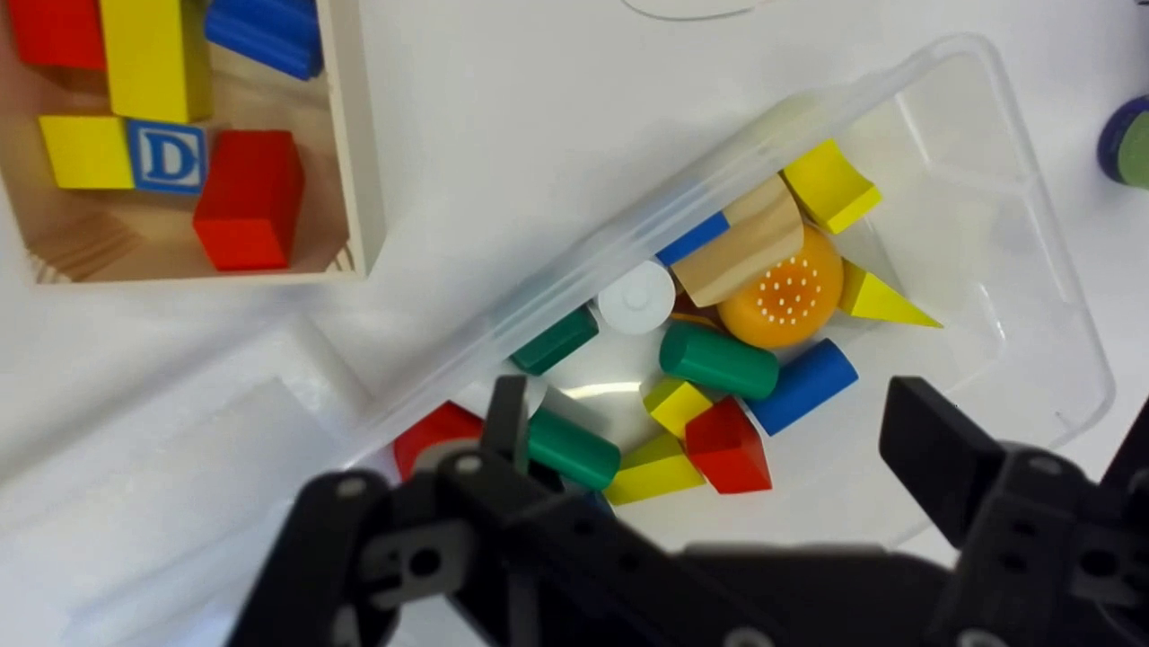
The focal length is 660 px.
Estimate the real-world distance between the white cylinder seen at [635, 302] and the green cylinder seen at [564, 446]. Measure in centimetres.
10.2 centimetres
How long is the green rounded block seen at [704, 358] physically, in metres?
0.067 metres
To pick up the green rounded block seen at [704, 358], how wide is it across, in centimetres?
2.9 centimetres
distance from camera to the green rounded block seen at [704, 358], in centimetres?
35.7 centimetres
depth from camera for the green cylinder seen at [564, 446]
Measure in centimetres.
36.9 centimetres
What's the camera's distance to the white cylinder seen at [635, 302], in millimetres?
315 millimetres
